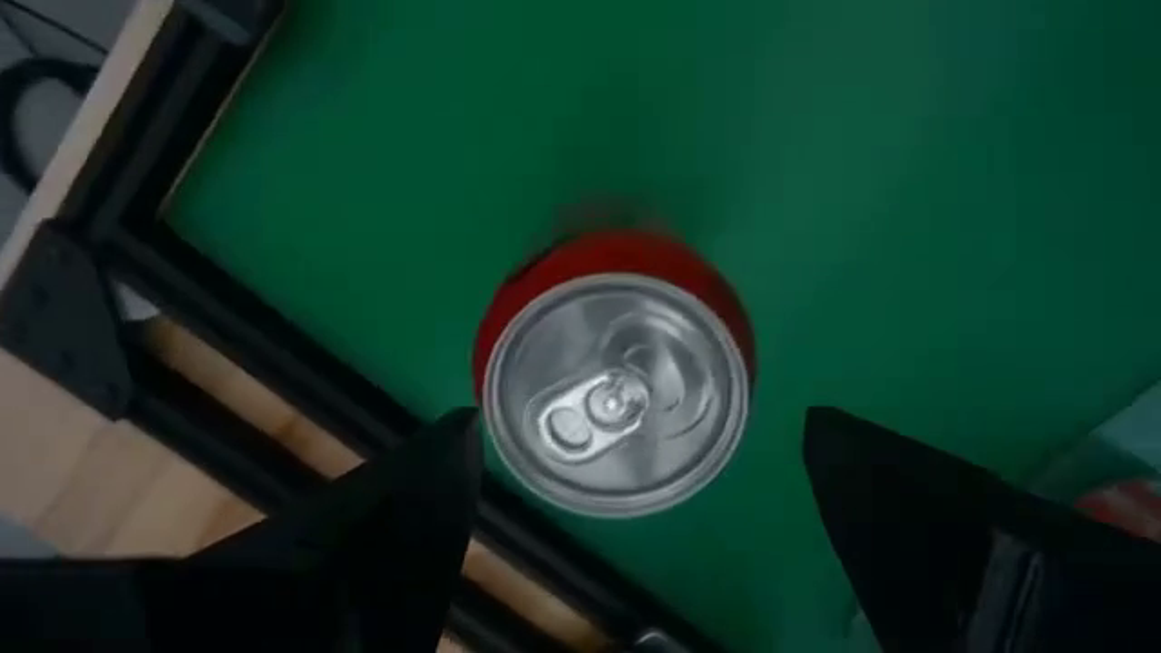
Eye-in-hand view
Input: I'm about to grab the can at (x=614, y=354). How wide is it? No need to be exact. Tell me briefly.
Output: That'd be about 6 cm.
